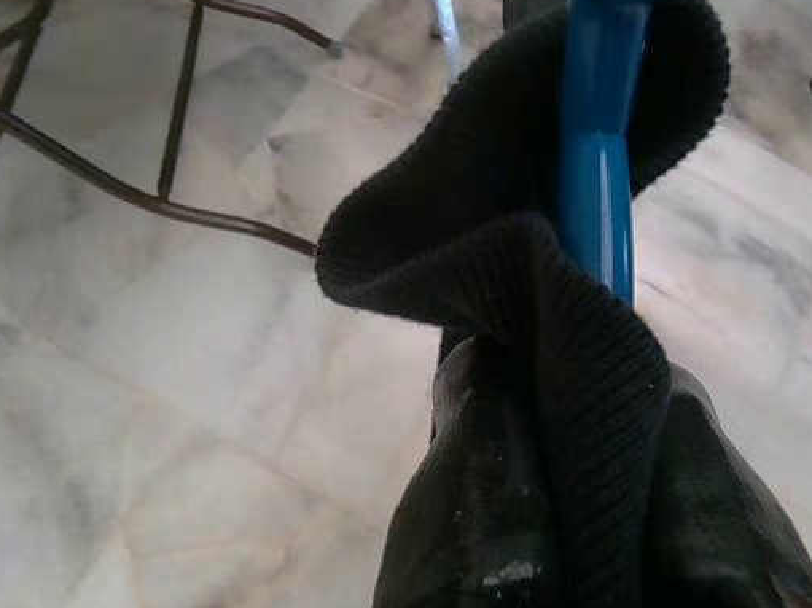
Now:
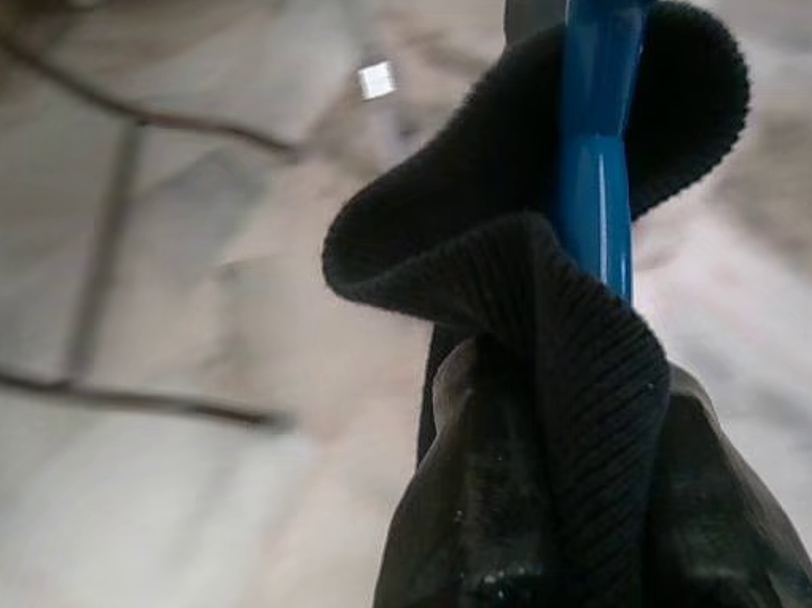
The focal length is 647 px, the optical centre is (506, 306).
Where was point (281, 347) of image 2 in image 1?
[331, 200]
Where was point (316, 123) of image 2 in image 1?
[353, 27]
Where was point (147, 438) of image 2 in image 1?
[212, 271]
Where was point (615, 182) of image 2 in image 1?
on the gripper
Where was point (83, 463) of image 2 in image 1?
[154, 293]
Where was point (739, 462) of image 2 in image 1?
on the gripper
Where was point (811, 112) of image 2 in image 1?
[782, 32]
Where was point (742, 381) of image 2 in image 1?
[728, 231]
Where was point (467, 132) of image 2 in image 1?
on the gripper
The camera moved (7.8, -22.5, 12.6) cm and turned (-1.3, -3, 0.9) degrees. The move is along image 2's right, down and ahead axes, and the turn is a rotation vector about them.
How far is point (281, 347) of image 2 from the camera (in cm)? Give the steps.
Same point in image 1: (331, 200)
Lens distortion: small
With the camera's turn undone = (331, 200) rotated by (1.3, 3, -0.9) degrees = (365, 189)
Disparity in y = 189 - 347 = -158 px
Pixels from centre = 189 - 306 = -117 px
Depth = (focal length * move down - pixels from centre * move ahead) / disparity = (647 * (-22.5) - (-117) * 12.6) / (-158) = (-14557.5 - (-1474.2)) / (-158) = -13083.3 / (-158) = 82.8 cm
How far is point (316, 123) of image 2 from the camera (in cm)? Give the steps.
Same point in image 1: (353, 27)
Lens distortion: small
With the camera's turn undone = (353, 27) rotated by (1.3, 3, -0.9) degrees = (383, 15)
Disparity in y = 15 - 123 = -108 px
Pixels from centre = 15 - 306 = -291 px
Depth = (focal length * move down - pixels from centre * move ahead) / disparity = (647 * (-22.5) - (-291) * 12.6) / (-108) = (-14557.5 - (-3666.6)) / (-108) = -10890.9 / (-108) = 100.8 cm
